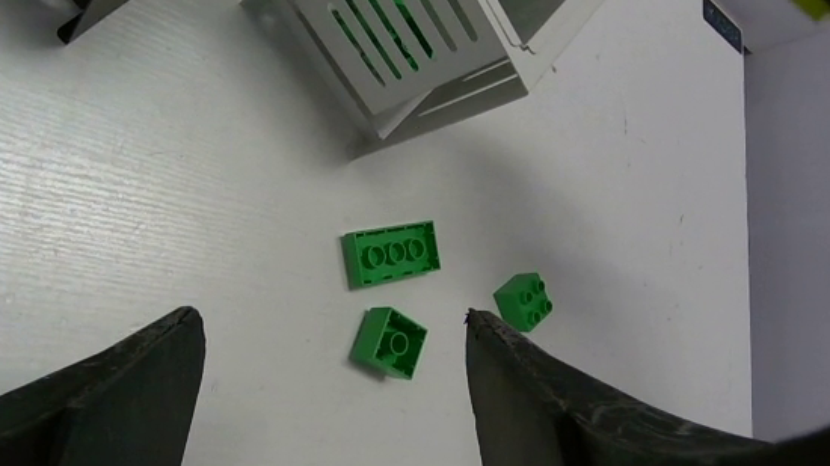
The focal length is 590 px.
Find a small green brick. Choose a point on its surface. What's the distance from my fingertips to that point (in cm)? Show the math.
Where the fingertips would meet: pixel (332, 322), depth ~ 14.9 cm
Small green brick: pixel (390, 340), depth ~ 33.5 cm
Forward = object depth - fingertip depth = 33.5 - 14.9 = 18.6 cm
Right of the fingertips ~ 2.6 cm
Down from the fingertips ~ 3.1 cm
Distance = sqrt(forward**2 + right**2 + down**2) = sqrt(18.6**2 + 2.6**2 + 3.1**2) = 19.0 cm
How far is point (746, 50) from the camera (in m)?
0.79
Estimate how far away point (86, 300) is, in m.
0.26
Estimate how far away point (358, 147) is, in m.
0.36
